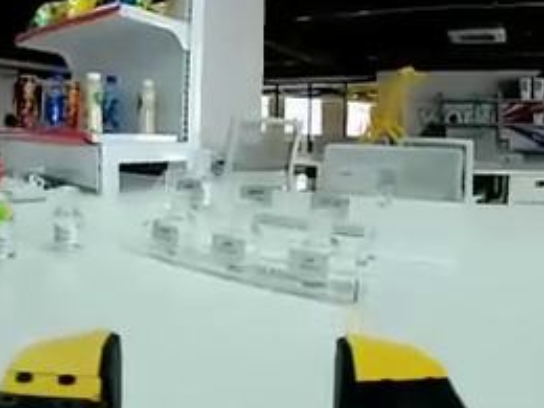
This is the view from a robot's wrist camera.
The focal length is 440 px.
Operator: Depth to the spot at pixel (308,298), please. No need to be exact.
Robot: The depth of the spot at pixel (308,298) is 50 cm.
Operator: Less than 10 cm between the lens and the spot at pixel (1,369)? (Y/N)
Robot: N
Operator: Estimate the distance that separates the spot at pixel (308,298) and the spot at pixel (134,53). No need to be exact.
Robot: In the real scene, the spot at pixel (308,298) and the spot at pixel (134,53) are separated by 124 cm, point to point.
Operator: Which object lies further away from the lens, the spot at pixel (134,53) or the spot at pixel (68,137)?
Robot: Of the spot at pixel (134,53) and the spot at pixel (68,137), the one farther from the camera is the spot at pixel (134,53).
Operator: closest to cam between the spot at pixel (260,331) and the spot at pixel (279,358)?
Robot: Of the two, the spot at pixel (260,331) and the spot at pixel (279,358), the one nearest the camera is the spot at pixel (279,358).
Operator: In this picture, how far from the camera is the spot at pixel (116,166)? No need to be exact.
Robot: From the viewpoint of this photo, the spot at pixel (116,166) is 116 cm away.
